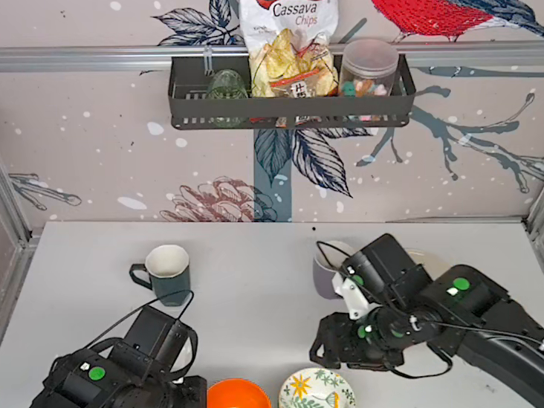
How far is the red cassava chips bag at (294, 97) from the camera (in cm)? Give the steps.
Physical span ≈ 14.6 cm
Opposite edges: (251, 97), (337, 97)
Span in pixels = 337 - 251 = 86 px
Focal length ≈ 540 px
Depth = focal length * physical span / span in pixels = 540 * 14.6 / 86 = 91.7 cm
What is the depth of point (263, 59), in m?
0.856
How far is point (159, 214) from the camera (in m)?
1.257
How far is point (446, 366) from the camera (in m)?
0.605
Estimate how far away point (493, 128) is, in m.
1.127
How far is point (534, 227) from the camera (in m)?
1.253
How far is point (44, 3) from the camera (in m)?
0.899
